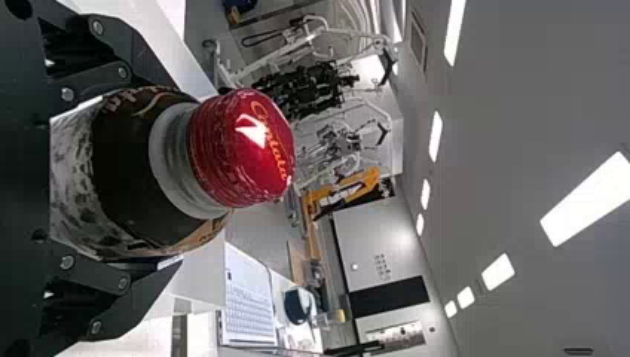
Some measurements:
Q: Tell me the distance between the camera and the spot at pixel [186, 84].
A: about 49.7 centimeters
